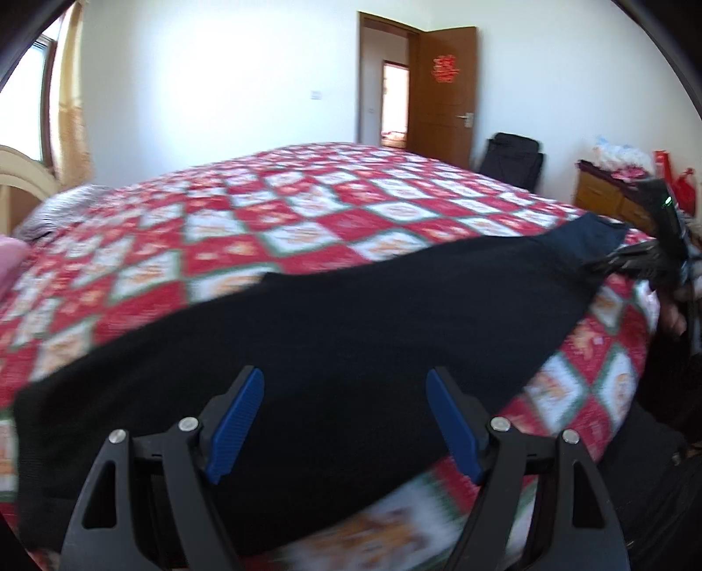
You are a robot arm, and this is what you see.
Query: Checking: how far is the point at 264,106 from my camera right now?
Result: 180.3 cm
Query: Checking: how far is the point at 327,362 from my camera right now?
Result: 15.2 cm
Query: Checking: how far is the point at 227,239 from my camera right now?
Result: 31.5 cm
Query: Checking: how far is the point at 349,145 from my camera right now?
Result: 125.8 cm
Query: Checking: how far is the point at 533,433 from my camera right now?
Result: 12.8 cm
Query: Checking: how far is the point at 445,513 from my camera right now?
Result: 9.9 cm
